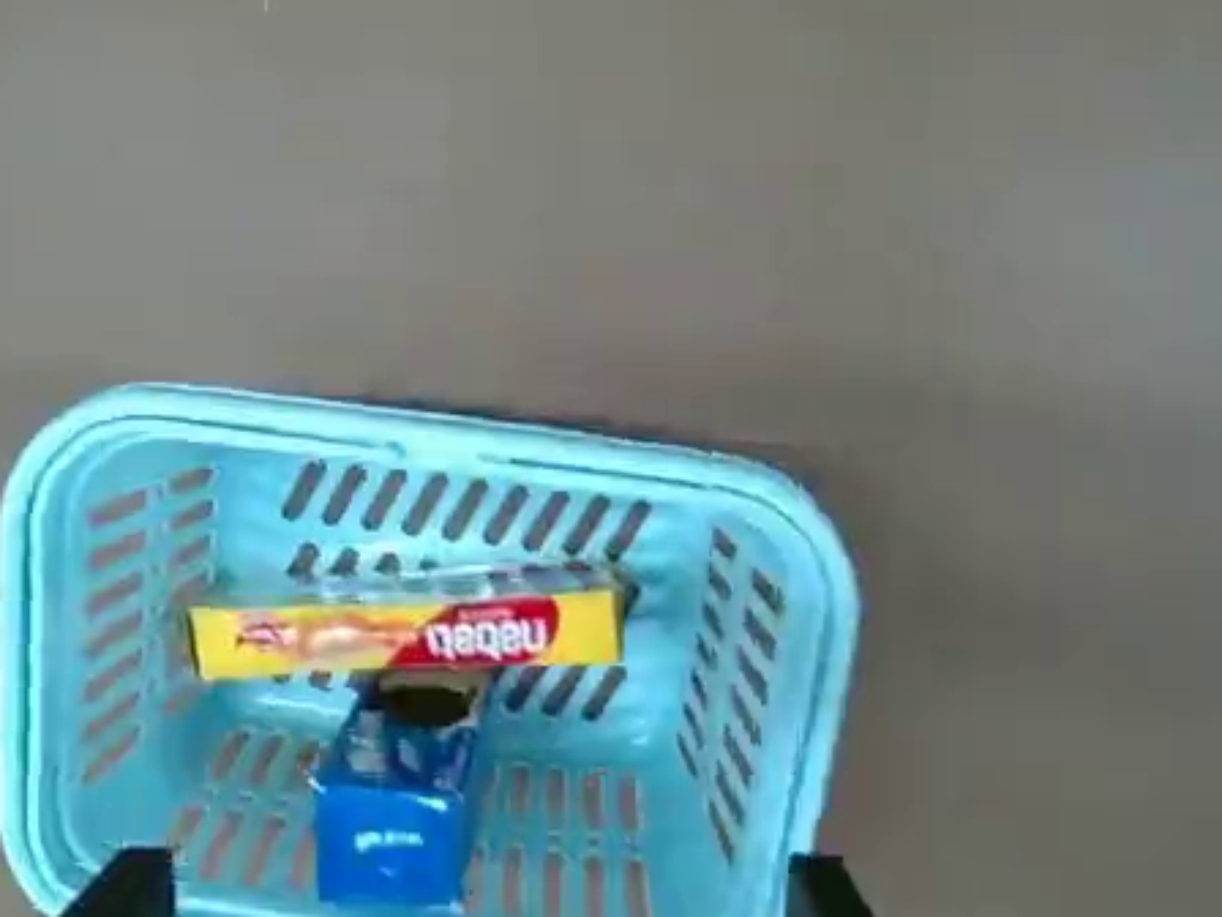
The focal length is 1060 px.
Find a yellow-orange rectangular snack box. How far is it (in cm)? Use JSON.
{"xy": [546, 615], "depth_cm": 48.2}
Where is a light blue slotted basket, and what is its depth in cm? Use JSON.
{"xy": [661, 779], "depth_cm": 56.9}
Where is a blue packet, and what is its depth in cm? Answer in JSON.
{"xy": [402, 770], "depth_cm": 43.5}
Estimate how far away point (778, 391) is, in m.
0.55
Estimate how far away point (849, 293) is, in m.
0.54
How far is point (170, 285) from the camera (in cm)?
54.6
